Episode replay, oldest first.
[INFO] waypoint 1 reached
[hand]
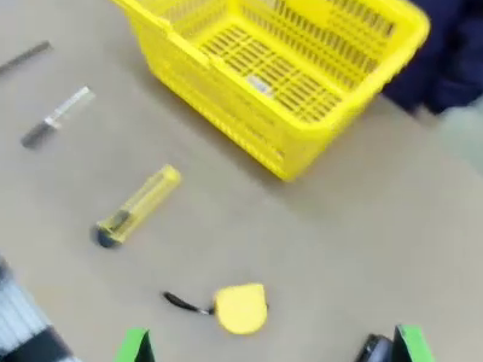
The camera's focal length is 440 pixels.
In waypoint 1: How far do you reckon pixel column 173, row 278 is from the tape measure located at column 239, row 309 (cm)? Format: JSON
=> {"answer_cm": 9.7}
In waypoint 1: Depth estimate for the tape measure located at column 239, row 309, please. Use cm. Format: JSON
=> {"answer_cm": 50.3}
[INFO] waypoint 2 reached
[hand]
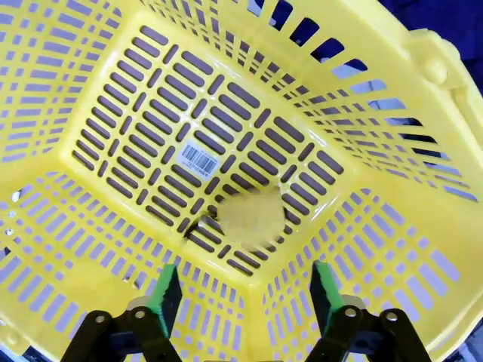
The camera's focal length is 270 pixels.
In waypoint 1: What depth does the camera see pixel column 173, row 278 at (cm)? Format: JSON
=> {"answer_cm": 54.1}
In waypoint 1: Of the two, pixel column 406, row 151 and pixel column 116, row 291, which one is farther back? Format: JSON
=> {"answer": "pixel column 406, row 151"}
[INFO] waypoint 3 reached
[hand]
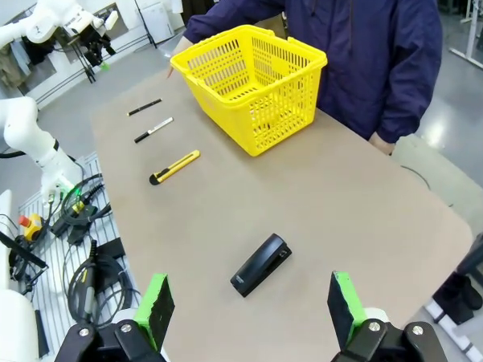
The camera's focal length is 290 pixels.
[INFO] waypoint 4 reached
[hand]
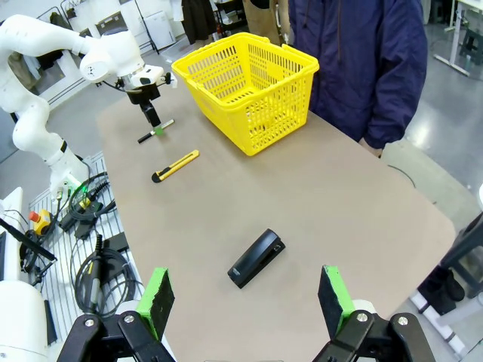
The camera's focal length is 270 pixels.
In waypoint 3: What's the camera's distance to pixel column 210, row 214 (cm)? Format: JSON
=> {"answer_cm": 60.8}
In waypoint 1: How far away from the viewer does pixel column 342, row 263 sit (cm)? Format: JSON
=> {"answer_cm": 55.1}
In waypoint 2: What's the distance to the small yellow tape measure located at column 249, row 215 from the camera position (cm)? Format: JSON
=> {"answer_cm": 24.4}
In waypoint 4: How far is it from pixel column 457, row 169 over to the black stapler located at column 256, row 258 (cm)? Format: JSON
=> {"answer_cm": 182.8}
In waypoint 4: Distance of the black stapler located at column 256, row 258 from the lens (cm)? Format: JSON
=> {"answer_cm": 46.9}
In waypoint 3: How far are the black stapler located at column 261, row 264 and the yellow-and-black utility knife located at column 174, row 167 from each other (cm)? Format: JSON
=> {"answer_cm": 36.1}
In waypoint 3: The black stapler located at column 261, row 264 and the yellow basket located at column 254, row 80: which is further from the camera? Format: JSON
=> {"answer": "yellow basket"}
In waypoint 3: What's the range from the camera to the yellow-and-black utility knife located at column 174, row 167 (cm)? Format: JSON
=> {"answer_cm": 71.3}
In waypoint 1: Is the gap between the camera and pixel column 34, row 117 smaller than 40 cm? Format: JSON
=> {"answer": false}
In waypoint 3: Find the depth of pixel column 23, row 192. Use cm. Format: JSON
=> {"answer_cm": 247.0}
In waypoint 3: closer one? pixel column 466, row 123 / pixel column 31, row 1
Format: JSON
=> {"answer": "pixel column 466, row 123"}
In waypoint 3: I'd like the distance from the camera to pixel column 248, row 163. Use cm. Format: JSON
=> {"answer_cm": 67.5}
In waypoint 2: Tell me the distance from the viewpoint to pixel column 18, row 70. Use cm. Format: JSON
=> {"answer_cm": 14.0}
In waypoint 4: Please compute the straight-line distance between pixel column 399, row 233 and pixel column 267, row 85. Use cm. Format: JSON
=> {"answer_cm": 56.3}
